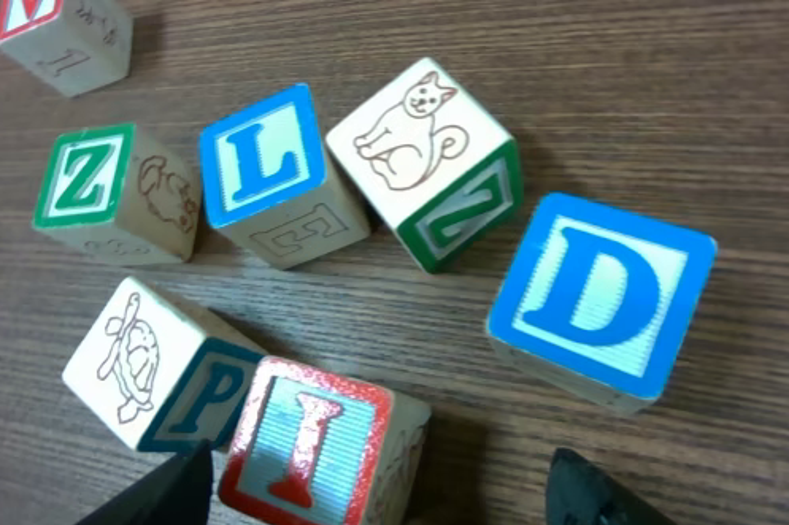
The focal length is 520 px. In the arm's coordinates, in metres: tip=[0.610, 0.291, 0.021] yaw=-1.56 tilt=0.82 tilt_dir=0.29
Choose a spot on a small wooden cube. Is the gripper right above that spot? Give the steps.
Small wooden cube: at (326, 449)
Where the gripper would land: (378, 472)
Error right in the image ≈ -0.009 m
Error up in the image ≈ 0.004 m
Image right, in the arm's axes = (cos(yaw), sin(yaw)) = (cos(-1.56), sin(-1.56)) = (0.011, -1.000)
Image up, in the arm's axes = (-sin(yaw), cos(yaw)) = (1.000, 0.011)
Move = error right · image right + error up · image up = -0.009 · (0.011, -1.000) + 0.004 · (1.000, 0.011) = (0.004, 0.009) m
New position = tip + move = (0.610, 0.291) + (0.004, 0.009) = (0.614, 0.300) m
Distance to move = √(0.004² + 0.009²) = 0.010 m
Lined up (within 0.02 m)? 0.010 < 0.02, so yes
